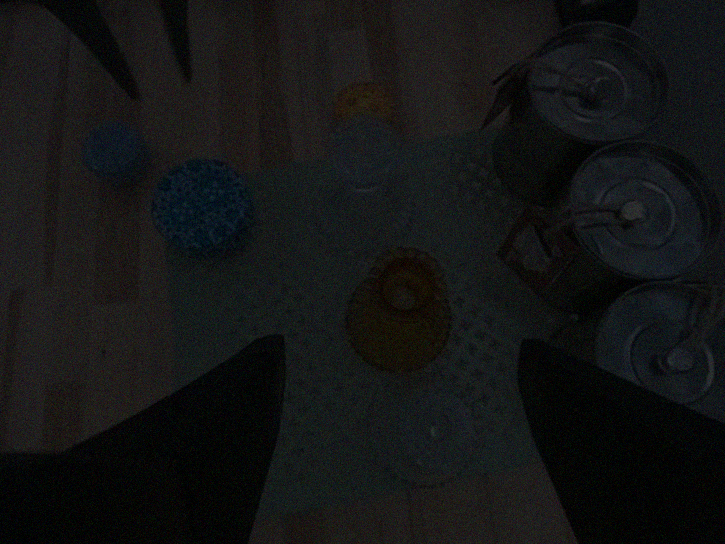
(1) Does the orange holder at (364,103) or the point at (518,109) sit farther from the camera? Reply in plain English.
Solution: Between the orange holder at (364,103) and the point at (518,109), the object deeper in the scene is the orange holder at (364,103).
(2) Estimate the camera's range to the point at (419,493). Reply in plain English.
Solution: Relative to the camera, the point at (419,493) sits at a depth of 432 mm.
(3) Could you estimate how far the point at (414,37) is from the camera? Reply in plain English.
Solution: The point at (414,37) lies at roughly 579 mm from the camera.
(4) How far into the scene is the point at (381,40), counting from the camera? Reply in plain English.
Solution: The range from the camera to the point at (381,40) is 578 mm.
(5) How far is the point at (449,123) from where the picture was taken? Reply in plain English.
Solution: The point at (449,123) has a depth from the camera of 543 mm.
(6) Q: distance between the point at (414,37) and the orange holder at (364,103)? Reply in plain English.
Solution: The direct distance between the point at (414,37) and the orange holder at (364,103) works out to 148 mm.
